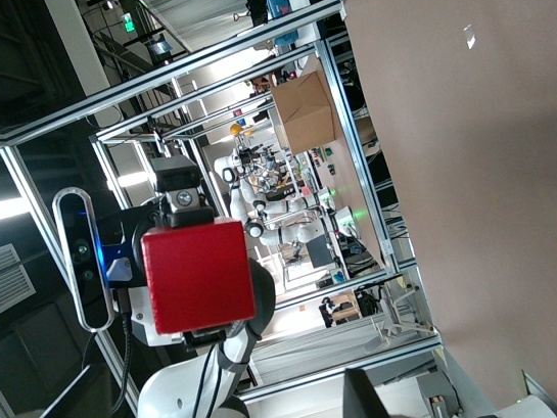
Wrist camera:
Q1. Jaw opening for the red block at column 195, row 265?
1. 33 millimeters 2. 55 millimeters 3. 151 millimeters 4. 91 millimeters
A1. 2

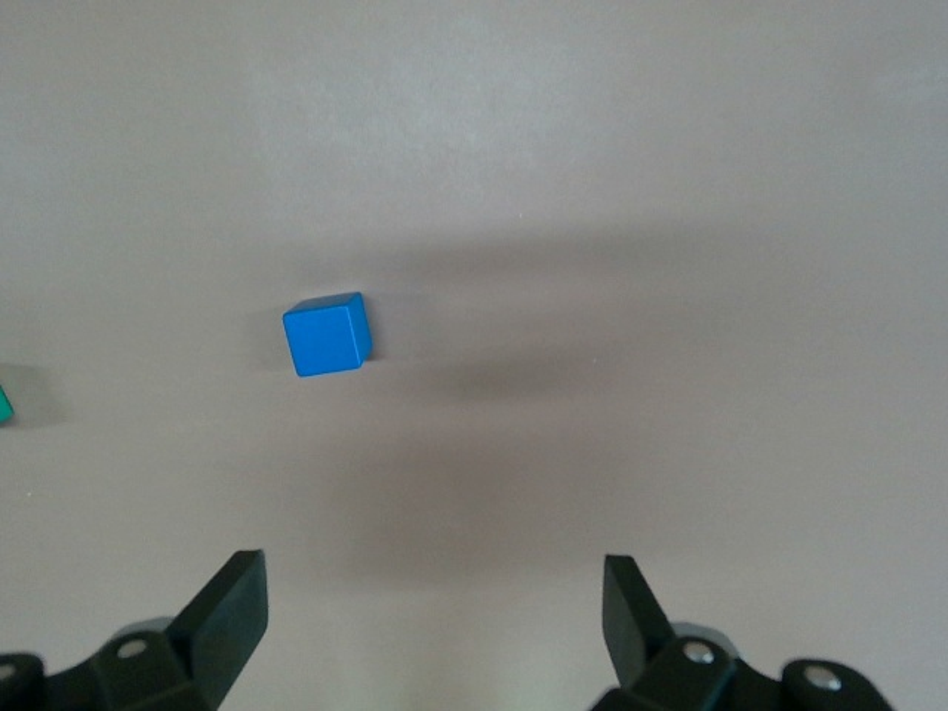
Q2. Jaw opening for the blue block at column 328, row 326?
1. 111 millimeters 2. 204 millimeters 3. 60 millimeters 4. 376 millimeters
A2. 3

